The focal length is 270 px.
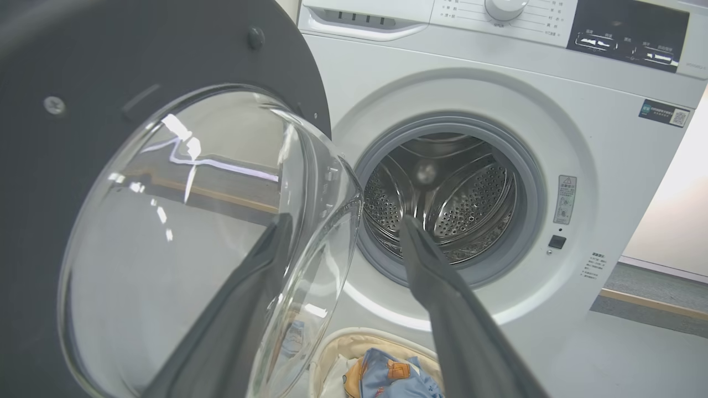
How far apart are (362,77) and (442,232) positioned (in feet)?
1.894

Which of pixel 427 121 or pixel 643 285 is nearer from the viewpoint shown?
pixel 427 121

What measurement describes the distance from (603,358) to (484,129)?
39.35 inches

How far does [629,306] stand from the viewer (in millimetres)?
1058

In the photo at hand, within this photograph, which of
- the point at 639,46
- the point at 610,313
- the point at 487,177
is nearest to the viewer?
the point at 639,46

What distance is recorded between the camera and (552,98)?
14.87 inches

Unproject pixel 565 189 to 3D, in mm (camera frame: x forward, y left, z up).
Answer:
(426, -342, 8)

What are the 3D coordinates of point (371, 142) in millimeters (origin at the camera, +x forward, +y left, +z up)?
(467, -35, 88)

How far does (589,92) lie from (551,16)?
11.7cm

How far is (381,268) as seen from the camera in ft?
1.788

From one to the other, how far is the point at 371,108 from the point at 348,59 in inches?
3.23

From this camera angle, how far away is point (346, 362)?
0.555 m

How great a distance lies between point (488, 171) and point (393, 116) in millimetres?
452

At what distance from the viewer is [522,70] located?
37.6 centimetres

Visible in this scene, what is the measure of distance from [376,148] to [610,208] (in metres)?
0.375

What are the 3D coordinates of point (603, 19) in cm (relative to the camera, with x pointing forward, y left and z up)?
(33.8, -33.6, 23.4)

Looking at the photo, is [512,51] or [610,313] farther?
[610,313]

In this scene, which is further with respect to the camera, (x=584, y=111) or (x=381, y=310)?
(x=381, y=310)

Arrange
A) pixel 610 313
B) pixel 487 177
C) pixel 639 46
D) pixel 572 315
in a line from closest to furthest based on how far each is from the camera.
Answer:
1. pixel 639 46
2. pixel 572 315
3. pixel 487 177
4. pixel 610 313

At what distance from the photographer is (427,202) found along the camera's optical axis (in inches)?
32.36

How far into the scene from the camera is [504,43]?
0.372 m

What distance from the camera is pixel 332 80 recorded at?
0.427m

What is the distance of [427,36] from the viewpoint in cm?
39.6
